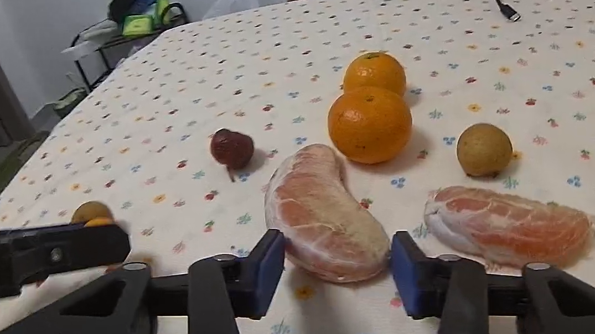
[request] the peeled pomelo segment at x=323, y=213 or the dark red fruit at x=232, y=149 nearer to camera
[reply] The peeled pomelo segment
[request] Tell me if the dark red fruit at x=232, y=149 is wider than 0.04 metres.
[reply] No
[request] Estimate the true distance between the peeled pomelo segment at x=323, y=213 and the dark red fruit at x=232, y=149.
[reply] 8.7 centimetres
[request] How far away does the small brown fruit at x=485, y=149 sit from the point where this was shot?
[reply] 18.8 centimetres
